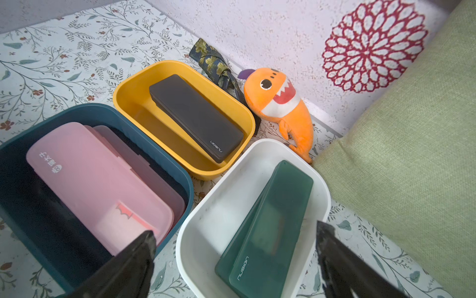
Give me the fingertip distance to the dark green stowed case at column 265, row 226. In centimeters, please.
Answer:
18.0
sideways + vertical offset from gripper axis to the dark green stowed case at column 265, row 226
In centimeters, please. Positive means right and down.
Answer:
(4.4, 13.1)
